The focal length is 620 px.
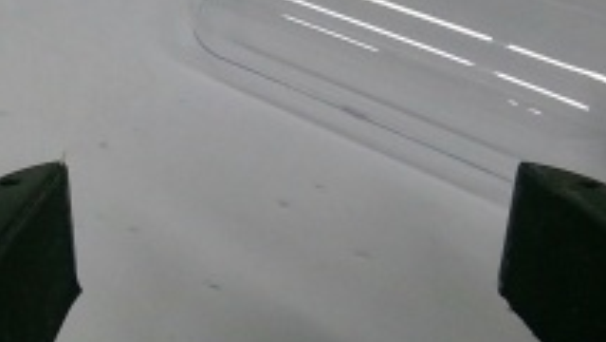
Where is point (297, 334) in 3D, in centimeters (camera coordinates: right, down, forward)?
(-0.2, 3.6, 13.6)

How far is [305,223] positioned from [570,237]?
0.075m

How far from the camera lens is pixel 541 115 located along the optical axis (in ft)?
0.556

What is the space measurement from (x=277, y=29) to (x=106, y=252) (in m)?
0.086

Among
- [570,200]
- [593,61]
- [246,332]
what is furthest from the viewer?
[593,61]

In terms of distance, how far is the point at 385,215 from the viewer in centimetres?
15.3

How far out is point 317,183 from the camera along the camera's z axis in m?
0.159

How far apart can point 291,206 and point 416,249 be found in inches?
1.24

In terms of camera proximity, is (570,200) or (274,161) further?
(274,161)

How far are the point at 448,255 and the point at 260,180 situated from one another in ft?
0.160

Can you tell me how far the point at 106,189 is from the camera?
15.8cm

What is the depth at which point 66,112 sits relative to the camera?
6.84 inches

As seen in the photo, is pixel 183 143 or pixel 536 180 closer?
pixel 536 180

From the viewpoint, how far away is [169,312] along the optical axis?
0.139 meters

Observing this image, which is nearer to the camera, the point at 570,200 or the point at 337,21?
the point at 570,200

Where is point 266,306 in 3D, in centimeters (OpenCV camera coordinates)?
(-0.9, 3.1, 14.0)

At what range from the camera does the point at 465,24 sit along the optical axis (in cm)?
18.9

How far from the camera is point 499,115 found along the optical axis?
0.557ft

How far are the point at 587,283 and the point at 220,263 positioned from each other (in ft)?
0.279

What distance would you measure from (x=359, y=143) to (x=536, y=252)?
7.8 centimetres

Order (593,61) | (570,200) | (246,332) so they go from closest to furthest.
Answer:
1. (570,200)
2. (246,332)
3. (593,61)

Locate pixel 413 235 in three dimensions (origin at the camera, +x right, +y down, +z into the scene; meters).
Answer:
(0.026, 0.015, 0.150)

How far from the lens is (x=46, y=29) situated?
19.3 cm
